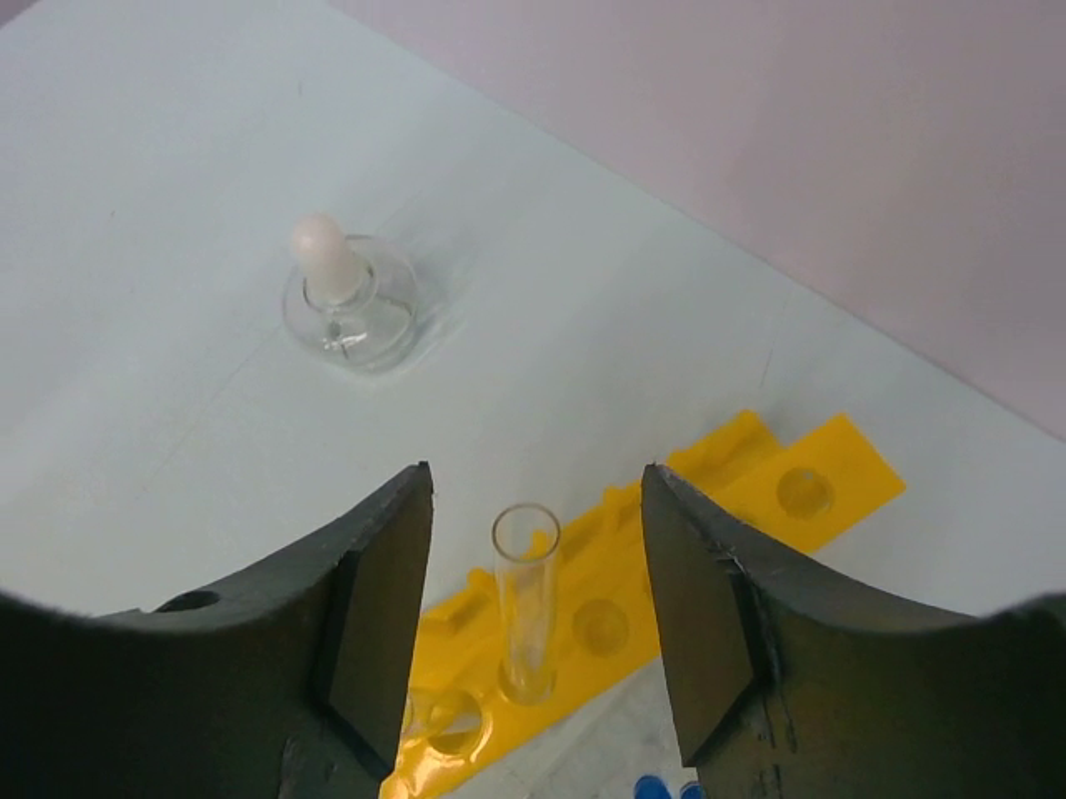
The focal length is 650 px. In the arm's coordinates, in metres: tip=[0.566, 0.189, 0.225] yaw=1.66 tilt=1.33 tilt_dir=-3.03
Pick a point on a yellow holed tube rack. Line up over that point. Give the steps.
Yellow holed tube rack: pixel (805, 491)
Going straight down, the gripper lands at: (570, 605)
Error right in the image ~ 0.100 m
Error up in the image ~ 0.032 m
Image right, in the arm's axes = (cos(yaw), sin(yaw)) = (cos(1.66), sin(1.66)) = (-0.089, 0.996)
Image up, in the arm's axes = (-sin(yaw), cos(yaw)) = (-0.996, -0.089)
Move = error right * image right + error up * image up = 0.100 * (-0.089, 0.996) + 0.032 * (-0.996, -0.089) = (-0.041, 0.097) m
Goal = tip + move = (0.566, 0.189) + (-0.041, 0.097) = (0.525, 0.286) m
Distance to move = sqrt((-0.041)**2 + 0.097**2) = 0.105 m
Lined up before moving (within 0.02 m)? 0.105 >= 0.02, so no
